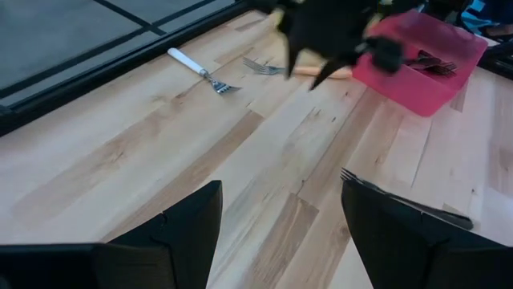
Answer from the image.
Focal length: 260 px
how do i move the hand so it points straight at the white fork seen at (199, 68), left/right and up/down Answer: 11.2 cm to the left / 3.0 cm up
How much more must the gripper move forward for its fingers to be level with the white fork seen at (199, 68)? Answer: 35.7 cm
